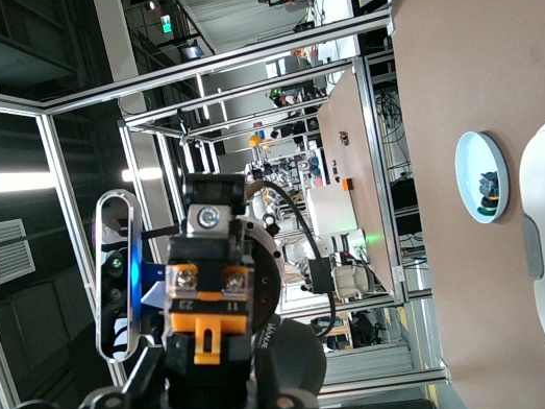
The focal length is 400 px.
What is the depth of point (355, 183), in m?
2.625
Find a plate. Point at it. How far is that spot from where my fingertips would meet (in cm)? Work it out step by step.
Where the fingertips would meet: pixel (211, 372), depth ≈ 16.4 cm
Plate: pixel (481, 173), depth ≈ 77.0 cm
Ahead = object depth - fingertip depth = 77.0 - 16.4 = 60.6 cm
Right of the fingertips ≈ 48.0 cm
Down from the fingertips ≈ -15.8 cm
Distance = √(ahead² + right² + down²) = √(60.6² + 48.0² + (-15.8)²) = 78.9 cm
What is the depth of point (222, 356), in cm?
12.9
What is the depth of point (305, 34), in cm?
125.1
